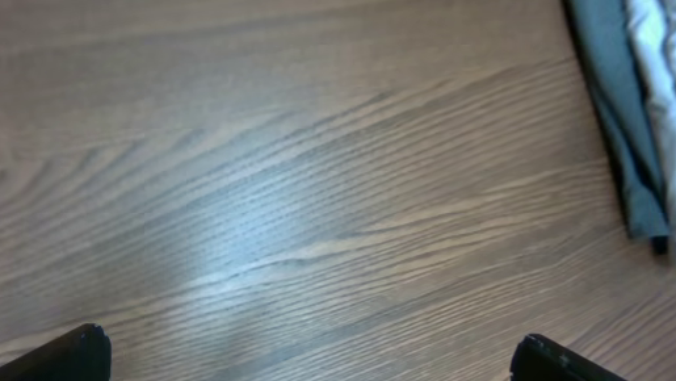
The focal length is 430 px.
Farther one, the spot at pixel (231, 205) or the spot at pixel (517, 221)?
The spot at pixel (517, 221).
Farther one, the spot at pixel (316, 329) or the spot at pixel (622, 312)?
The spot at pixel (622, 312).
Farther one, the spot at pixel (12, 147) or the spot at pixel (470, 291)?
The spot at pixel (470, 291).
Measure the spot at pixel (12, 147) to the spot at pixel (630, 139), straight line. I need it in millimeters. Roughly is fine. Spell it out.
Five hundred ninety-three millimetres.
How far is the spot at pixel (630, 139) from where the picture was taken, in millimeters? Roughly is fine. Spell it out.
Four hundred eighty-five millimetres.
In the actual world, the spot at pixel (316, 329) is how far from the spot at pixel (517, 221), in millimeters? Roughly is fine. Spell it out.
Two hundred thirty-three millimetres.
